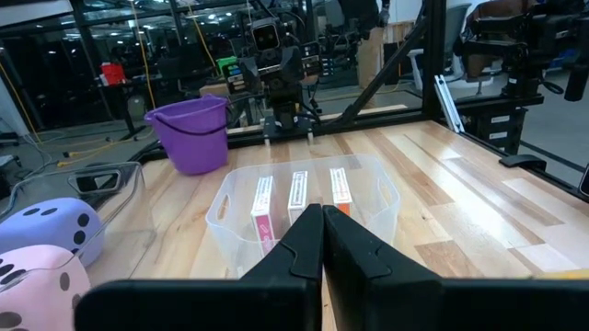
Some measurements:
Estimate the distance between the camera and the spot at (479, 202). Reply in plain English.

It's 41.9 cm away.

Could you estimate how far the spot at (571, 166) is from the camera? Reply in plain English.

The spot at (571, 166) sits about 241.9 cm away.

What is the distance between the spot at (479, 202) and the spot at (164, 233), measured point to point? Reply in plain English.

My estimate is 46.7 cm.

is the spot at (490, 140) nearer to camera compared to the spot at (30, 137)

Yes

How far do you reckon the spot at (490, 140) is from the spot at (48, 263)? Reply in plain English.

approx 94.2 cm

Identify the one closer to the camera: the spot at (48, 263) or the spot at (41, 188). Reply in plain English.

The spot at (48, 263) is nearer the lens.

